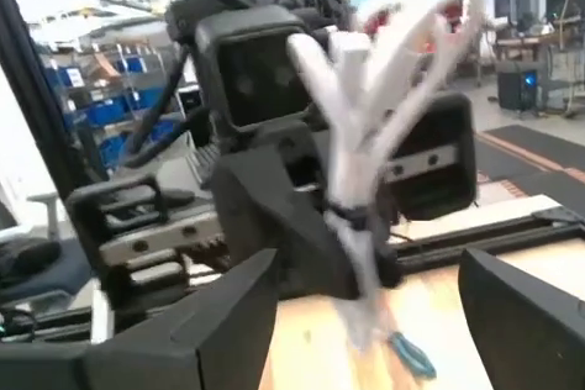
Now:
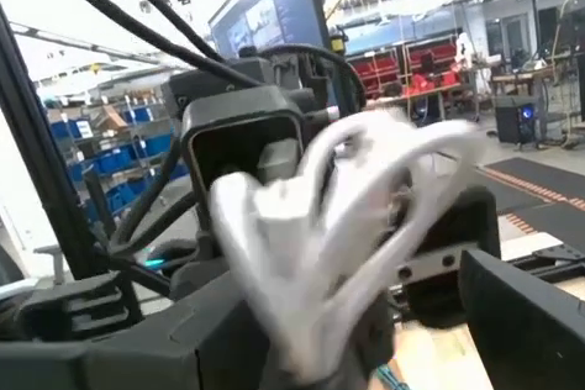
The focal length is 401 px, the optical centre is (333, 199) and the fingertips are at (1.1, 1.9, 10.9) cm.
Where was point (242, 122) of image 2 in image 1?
[259, 33]
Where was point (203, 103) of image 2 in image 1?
[216, 18]
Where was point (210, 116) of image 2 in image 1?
[228, 27]
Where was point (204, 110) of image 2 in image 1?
[220, 23]
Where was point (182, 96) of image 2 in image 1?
[182, 21]
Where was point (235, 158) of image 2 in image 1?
[252, 70]
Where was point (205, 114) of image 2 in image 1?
[223, 25]
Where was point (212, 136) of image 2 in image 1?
[230, 47]
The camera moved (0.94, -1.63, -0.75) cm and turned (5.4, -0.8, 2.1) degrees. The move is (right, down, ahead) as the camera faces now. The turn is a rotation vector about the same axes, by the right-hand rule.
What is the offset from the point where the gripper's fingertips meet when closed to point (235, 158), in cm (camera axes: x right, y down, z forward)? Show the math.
Match in image 1: (252, 70)
Lens distortion: small
With the camera's turn undone = (252, 70) rotated by (-5.4, 0.8, -2.1) degrees = (256, 114)
Shift in y = 114 - 158 = -44 px
Pixels from centre = 114 - 199 = -85 px
Depth = (focal length × move down - pixels from centre × move ahead) / shift = (401 × (-1.63) - (-85) × (-0.75)) / (-44) = (-653.63 - 63.75) / (-44) = -717.38 / (-44) = 16.3 cm
Right of the camera = (x - centre x) × depth / focal length = (235 - 333) × 16.3 / 401 = -4.0 cm
Down from the camera = (y - centre y) × depth / focal length = (158 - 199) × 16.3 / 401 = -1.7 cm
From the fingertips = (right, down, depth) - fingertips = (-4.0, -1.7, 16.3) - (1.1, 1.9, 10.9) = (-5.1, -3.6, 5.4) cm
Would the fingertips close on that exact spot? no
